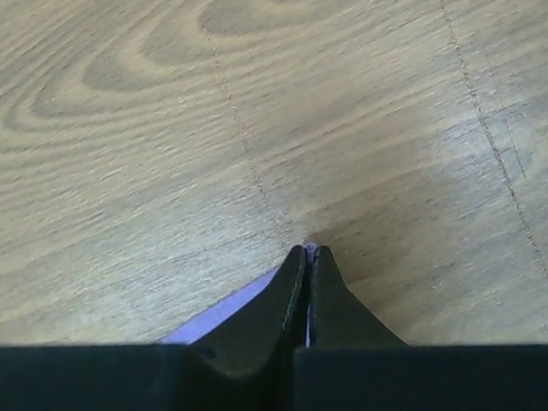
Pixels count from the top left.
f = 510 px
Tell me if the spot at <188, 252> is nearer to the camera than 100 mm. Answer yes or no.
No.
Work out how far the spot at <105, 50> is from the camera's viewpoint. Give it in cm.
16.3 cm.
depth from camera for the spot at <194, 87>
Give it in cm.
15.7 cm.
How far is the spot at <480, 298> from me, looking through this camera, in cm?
14.3 cm.
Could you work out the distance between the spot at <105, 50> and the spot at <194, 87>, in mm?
31 mm.
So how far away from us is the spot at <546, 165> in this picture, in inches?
5.4 in.
